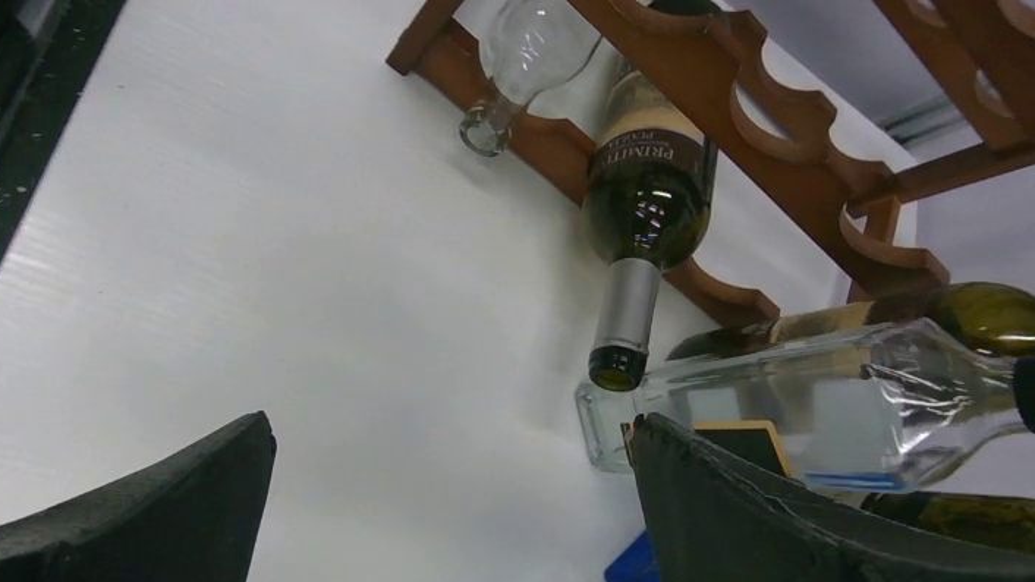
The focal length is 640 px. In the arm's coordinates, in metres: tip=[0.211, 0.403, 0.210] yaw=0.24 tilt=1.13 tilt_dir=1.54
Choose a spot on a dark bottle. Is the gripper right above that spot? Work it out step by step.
Dark bottle: at (988, 314)
Where the gripper would land: (261, 446)
Offset right in the image ≈ 0.285 m
Offset up in the image ≈ 0.060 m
Image right, in the arm's axes = (cos(yaw), sin(yaw)) = (cos(0.24), sin(0.24)) = (0.971, 0.238)
Image up, in the arm's axes = (-sin(yaw), cos(yaw)) = (-0.238, 0.971)
Move = offset right * image right + offset up * image up = 0.285 * (0.971, 0.238) + 0.060 * (-0.238, 0.971) = (0.262, 0.126) m
New position = tip + move = (0.211, 0.403) + (0.262, 0.126) = (0.473, 0.529) m
Distance to move = sqrt(0.262^2 + 0.126^2) = 0.291 m
Lined up (within 0.02 m)? 0.291 >= 0.02, so no
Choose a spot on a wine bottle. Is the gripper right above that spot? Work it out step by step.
Wine bottle: at (653, 164)
Where the gripper would land: (261, 446)
Offset right in the image ≈ 0.185 m
Offset up in the image ≈ 0.156 m
Image right, in the arm's axes = (cos(yaw), sin(yaw)) = (cos(0.24), sin(0.24)) = (0.971, 0.238)
Image up, in the arm's axes = (-sin(yaw), cos(yaw)) = (-0.238, 0.971)
Move = offset right * image right + offset up * image up = 0.185 * (0.971, 0.238) + 0.156 * (-0.238, 0.971) = (0.143, 0.196) m
New position = tip + move = (0.211, 0.403) + (0.143, 0.196) = (0.354, 0.599) m
Distance to move = sqrt(0.143^2 + 0.196^2) = 0.243 m
Lined up (within 0.02 m)? 0.243 >= 0.02, so no
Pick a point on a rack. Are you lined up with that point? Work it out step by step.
Rack: at (966, 35)
Where the gripper would land: (261, 446)
Offset right in the image ≈ 0.205 m
Offset up in the image ≈ 0.154 m
Image right, in the arm's axes = (cos(yaw), sin(yaw)) = (cos(0.24), sin(0.24)) = (0.971, 0.238)
Image up, in the arm's axes = (-sin(yaw), cos(yaw)) = (-0.238, 0.971)
Move = offset right * image right + offset up * image up = 0.205 * (0.971, 0.238) + 0.154 * (-0.238, 0.971) = (0.162, 0.198) m
New position = tip + move = (0.211, 0.403) + (0.162, 0.198) = (0.373, 0.601) m
Distance to move = sqrt(0.162^2 + 0.198^2) = 0.256 m
Lined up (within 0.02 m)? 0.256 >= 0.02, so no
